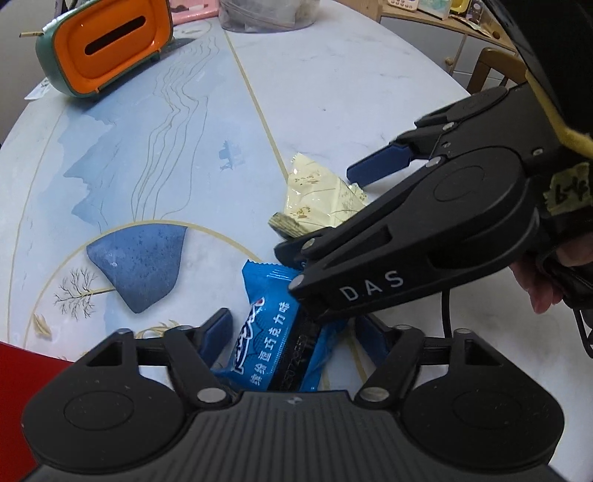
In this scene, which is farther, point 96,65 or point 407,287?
point 96,65

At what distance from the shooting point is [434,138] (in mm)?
139

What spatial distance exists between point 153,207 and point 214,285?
86 mm

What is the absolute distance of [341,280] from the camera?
0.297 feet

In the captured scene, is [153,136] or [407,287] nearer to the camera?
[407,287]

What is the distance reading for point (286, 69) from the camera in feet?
0.98

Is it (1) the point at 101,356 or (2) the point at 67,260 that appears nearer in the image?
(1) the point at 101,356

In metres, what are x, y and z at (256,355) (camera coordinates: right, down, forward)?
(-0.017, 0.050, 0.120)

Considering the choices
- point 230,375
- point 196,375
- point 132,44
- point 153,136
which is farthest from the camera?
point 132,44

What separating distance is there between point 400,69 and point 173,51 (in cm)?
35.7

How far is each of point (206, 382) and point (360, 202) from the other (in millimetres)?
137

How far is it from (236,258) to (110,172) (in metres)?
0.16

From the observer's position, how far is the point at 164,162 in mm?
221

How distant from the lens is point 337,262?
0.310 feet

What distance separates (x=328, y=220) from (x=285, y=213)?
0.03 m

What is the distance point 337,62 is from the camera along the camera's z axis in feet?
1.02

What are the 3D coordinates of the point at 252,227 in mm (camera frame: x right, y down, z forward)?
(-29, -14, 193)

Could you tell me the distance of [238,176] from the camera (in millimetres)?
214

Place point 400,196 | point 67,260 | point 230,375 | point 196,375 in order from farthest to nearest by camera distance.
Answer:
point 67,260 > point 230,375 > point 400,196 > point 196,375

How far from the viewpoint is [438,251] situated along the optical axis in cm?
6.8

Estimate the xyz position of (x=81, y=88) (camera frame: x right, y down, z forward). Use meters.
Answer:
(-0.280, -0.210, 0.239)

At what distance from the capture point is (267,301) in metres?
0.13

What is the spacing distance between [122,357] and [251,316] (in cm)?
6.9
